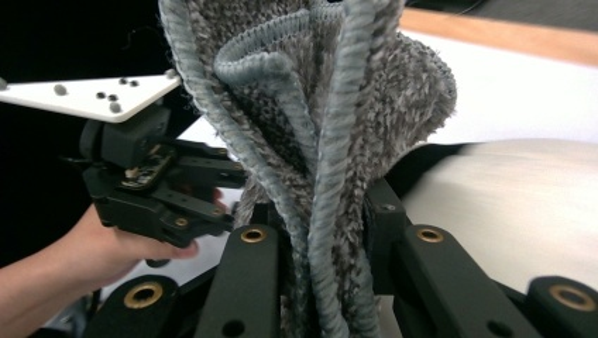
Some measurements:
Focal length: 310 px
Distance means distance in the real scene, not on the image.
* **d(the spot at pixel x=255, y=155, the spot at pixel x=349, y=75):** 3 cm
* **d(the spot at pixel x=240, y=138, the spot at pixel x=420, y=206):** 22 cm
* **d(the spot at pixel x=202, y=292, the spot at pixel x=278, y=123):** 4 cm
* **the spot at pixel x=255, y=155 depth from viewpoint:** 7 cm
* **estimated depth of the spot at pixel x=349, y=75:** 6 cm
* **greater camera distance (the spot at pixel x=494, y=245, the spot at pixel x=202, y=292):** the spot at pixel x=494, y=245
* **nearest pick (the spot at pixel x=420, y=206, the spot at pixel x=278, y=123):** the spot at pixel x=278, y=123
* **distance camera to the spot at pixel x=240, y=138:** 7 cm
